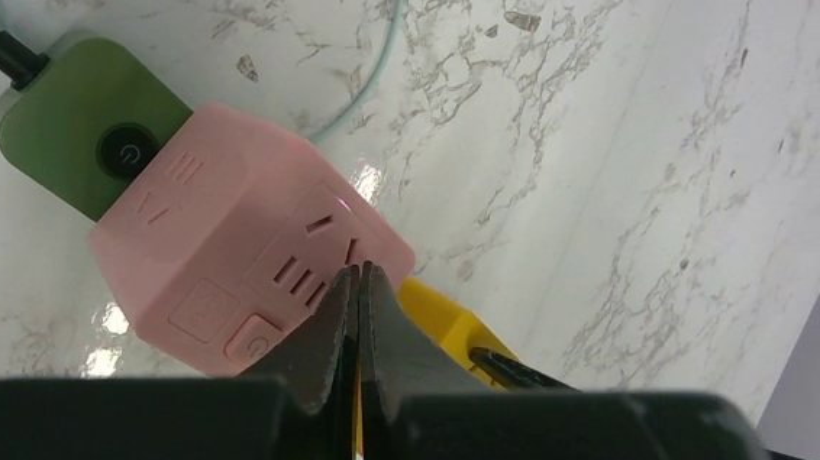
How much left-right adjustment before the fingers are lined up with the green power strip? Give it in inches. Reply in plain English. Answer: Looks like 3.0 inches to the left.
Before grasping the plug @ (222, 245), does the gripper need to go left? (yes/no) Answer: yes
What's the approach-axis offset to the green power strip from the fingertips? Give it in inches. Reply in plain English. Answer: It's 1.9 inches.
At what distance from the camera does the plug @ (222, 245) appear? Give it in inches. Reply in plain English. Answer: About 5.2 inches.
